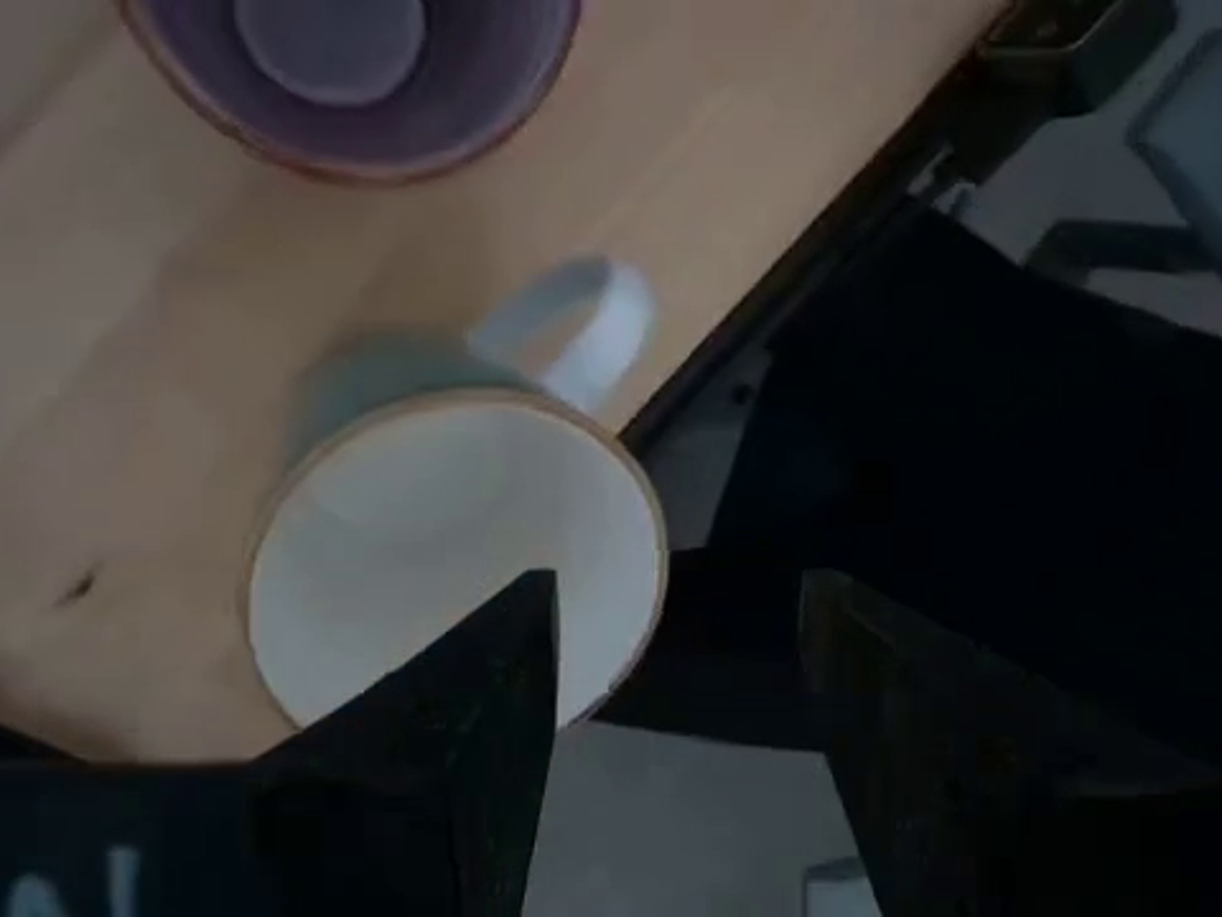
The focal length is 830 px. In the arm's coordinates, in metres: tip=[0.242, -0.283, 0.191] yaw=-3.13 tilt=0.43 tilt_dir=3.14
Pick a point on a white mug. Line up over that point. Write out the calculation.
White mug: pixel (459, 485)
Where the gripper would land: (499, 432)
Gap right in the image ≈ -0.009 m
Gap up in the image ≈ -0.011 m
Image right, in the arm's axes = (cos(yaw), sin(yaw)) = (cos(-3.13), sin(-3.13)) = (-1.000, -0.012)
Image up, in the arm's axes = (-sin(yaw), cos(yaw)) = (0.012, -1.000)
Move = gap right * image right + gap up * image up = -0.009 * (-1.000, -0.012) + (-0.011) * (0.012, -1.000) = (0.009, 0.011) m
Target = tip + move = (0.242, -0.283) + (0.009, 0.011) = (0.251, -0.272) m
Length of the move = sqrt(0.009^2 + 0.011^2) = 0.014 m
Lined up before moving (within 0.02 m)? 0.014 < 0.02, so yes
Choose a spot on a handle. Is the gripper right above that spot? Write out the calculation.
Handle: pixel (589, 281)
Where the gripper would land: (499, 432)
Gap right in the image ≈ 0.067 m
Gap up in the image ≈ 0.016 m
Image right, in the arm's axes = (cos(yaw), sin(yaw)) = (cos(-3.13), sin(-3.13)) = (-1.000, -0.012)
Image up, in the arm's axes = (-sin(yaw), cos(yaw)) = (0.012, -1.000)
Move = gap right * image right + gap up * image up = 0.067 * (-1.000, -0.012) + 0.016 * (0.012, -1.000) = (-0.067, -0.017) m
Target = tip + move = (0.242, -0.283) + (-0.067, -0.017) = (0.175, -0.300) m
Length of the move = sqrt((-0.067)^2 + (-0.017)^2) = 0.069 m
Lined up (within 0.02 m)? 0.069 >= 0.02, so no
